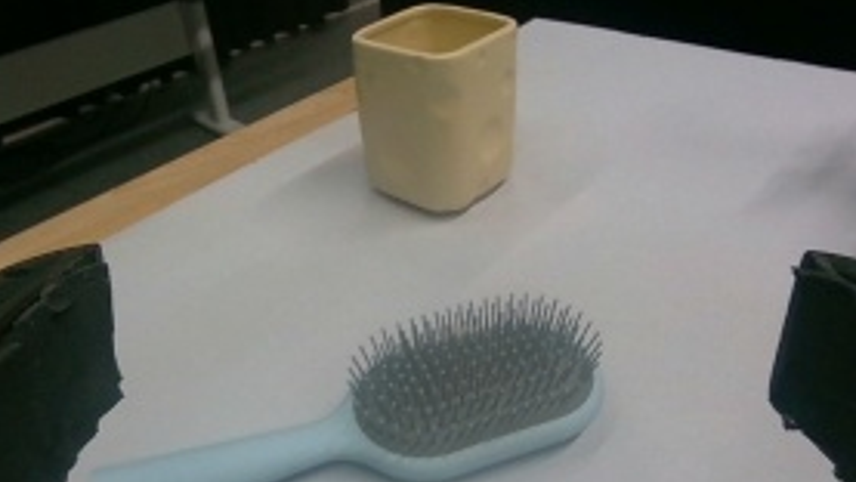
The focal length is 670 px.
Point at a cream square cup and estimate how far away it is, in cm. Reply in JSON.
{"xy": [440, 103], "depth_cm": 39.0}
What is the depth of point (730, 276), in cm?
37.3
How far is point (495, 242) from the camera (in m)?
0.42
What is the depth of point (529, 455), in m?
0.29
